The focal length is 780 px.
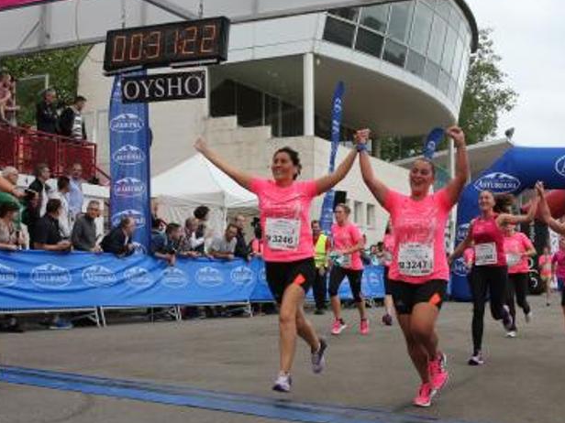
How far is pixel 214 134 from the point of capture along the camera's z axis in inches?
1266

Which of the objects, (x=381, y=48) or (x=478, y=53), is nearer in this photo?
(x=381, y=48)

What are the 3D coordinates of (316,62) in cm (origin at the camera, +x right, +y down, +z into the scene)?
(137, -588, 3073)

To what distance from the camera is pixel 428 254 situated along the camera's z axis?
19.9ft

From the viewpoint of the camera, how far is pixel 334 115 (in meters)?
21.6

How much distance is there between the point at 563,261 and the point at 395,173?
2657cm

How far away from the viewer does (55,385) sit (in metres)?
6.36

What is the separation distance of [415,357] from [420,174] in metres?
1.50

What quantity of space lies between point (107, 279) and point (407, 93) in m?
23.6

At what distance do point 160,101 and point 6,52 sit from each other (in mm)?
2784

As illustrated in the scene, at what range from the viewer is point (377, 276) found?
77.0ft

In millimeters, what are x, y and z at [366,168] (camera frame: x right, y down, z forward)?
(682, -346, 6310)

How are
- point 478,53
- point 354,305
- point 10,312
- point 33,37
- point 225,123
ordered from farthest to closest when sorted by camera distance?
point 478,53 > point 225,123 > point 354,305 > point 10,312 > point 33,37

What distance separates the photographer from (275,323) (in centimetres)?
1473

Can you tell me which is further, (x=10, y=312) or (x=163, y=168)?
(x=163, y=168)

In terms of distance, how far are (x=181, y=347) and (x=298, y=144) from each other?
20.3m

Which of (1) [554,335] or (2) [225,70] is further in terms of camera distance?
(2) [225,70]

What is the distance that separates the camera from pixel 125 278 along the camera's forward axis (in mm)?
14029

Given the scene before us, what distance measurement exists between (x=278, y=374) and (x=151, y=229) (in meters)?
9.12

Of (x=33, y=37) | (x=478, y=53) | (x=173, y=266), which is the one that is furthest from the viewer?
(x=478, y=53)

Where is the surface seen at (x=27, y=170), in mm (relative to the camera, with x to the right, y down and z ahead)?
(-5807, -931, 17955)

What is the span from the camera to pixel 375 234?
35614mm

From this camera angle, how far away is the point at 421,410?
5.76 m
